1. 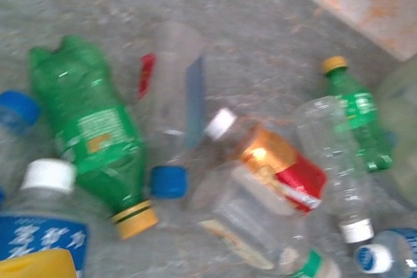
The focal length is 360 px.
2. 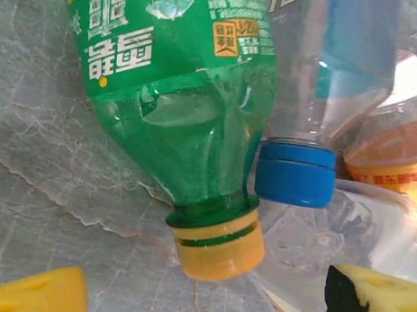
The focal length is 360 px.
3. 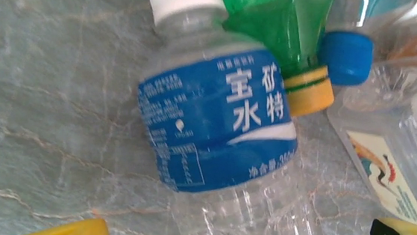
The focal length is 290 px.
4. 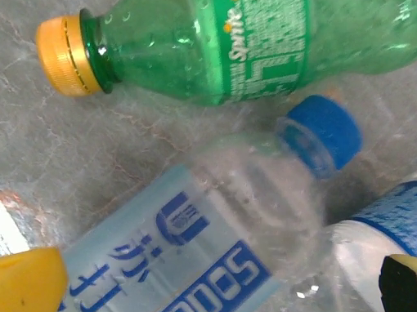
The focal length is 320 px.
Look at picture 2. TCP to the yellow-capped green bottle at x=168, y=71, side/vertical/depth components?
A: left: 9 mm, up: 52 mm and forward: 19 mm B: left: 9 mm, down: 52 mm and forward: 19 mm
A
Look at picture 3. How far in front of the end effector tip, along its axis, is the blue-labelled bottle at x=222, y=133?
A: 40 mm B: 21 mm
B
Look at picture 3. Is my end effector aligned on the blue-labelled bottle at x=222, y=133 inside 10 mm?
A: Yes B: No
B
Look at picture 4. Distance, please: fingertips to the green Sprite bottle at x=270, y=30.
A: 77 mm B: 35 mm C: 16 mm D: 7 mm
A
